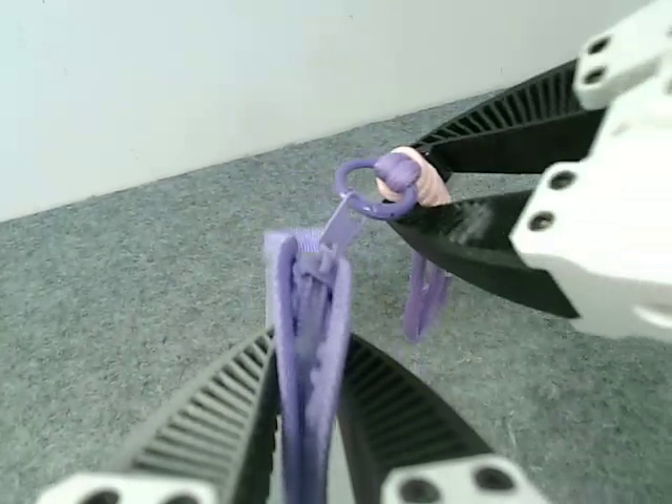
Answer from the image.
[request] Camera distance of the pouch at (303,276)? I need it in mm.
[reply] 106 mm
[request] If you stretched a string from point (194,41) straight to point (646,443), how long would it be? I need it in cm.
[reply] 47.7 cm
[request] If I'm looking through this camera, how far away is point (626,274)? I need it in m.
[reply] 0.087 m
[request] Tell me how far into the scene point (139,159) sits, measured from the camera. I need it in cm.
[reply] 47.0 cm
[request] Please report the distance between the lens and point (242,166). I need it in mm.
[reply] 517 mm
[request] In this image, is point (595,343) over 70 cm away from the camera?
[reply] no
